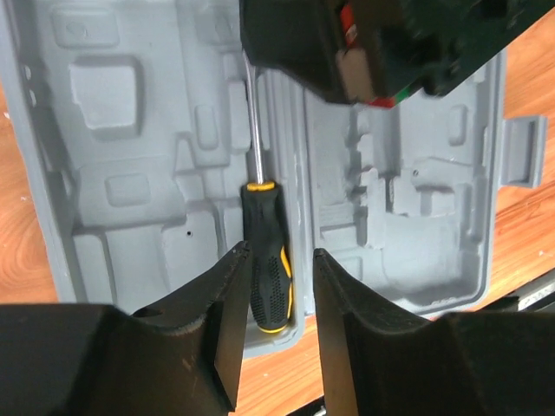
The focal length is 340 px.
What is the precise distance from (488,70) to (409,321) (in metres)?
0.193

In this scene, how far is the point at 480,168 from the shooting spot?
213 millimetres

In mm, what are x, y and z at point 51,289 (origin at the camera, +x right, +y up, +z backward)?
(-125, -42, -180)

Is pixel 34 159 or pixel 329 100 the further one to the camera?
pixel 34 159

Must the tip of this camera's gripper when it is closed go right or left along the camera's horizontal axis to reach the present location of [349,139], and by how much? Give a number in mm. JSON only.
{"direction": "right", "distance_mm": 39}

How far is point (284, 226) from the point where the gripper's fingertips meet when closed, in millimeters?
33

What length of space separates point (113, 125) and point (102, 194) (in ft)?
0.115

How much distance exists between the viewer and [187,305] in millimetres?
81

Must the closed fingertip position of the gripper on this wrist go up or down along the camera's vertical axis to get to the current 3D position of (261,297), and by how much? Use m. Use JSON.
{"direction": "down", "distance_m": 0.028}

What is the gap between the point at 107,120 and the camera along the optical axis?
0.538 ft

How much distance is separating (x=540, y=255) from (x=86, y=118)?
32.2 centimetres

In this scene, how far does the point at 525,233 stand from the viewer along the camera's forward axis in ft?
0.829

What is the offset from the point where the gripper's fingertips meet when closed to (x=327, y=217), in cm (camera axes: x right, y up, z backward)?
(2.7, 1.5, -5.0)

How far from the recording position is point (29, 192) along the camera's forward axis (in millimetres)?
168

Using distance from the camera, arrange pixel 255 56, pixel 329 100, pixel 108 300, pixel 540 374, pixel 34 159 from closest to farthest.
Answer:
pixel 540 374 < pixel 329 100 < pixel 255 56 < pixel 34 159 < pixel 108 300

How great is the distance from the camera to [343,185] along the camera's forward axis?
7.86 inches

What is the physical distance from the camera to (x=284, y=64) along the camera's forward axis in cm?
10.8

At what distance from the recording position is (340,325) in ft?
0.234

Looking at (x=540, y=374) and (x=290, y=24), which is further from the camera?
(x=290, y=24)

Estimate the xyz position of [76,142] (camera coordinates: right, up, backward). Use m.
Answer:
(-0.100, 0.033, -0.162)

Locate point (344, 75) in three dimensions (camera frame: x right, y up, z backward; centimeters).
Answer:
(1.1, 2.4, -6.1)

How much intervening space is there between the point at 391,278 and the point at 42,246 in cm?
20.5

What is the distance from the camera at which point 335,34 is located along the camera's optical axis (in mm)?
61

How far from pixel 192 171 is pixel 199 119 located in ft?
0.089

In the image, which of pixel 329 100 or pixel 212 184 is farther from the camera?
pixel 212 184

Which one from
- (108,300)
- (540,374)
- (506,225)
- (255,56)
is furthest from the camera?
(506,225)

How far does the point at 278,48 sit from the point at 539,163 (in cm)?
18.0
